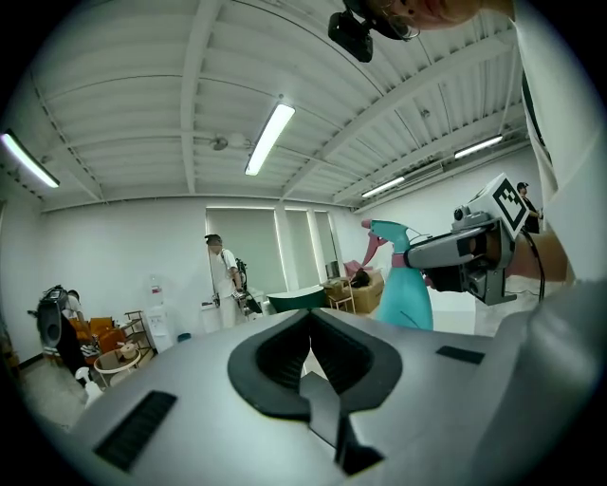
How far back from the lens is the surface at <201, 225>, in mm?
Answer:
Around 2302 millimeters.
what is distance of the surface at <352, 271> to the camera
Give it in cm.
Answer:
Its depth is about 397.6 centimeters.
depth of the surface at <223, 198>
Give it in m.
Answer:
Around 2.637 meters.
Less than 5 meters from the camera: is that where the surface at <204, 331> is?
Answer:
yes
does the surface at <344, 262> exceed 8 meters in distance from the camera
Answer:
no
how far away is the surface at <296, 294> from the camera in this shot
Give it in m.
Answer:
The camera is 2.585 meters from the surface at <296, 294>.
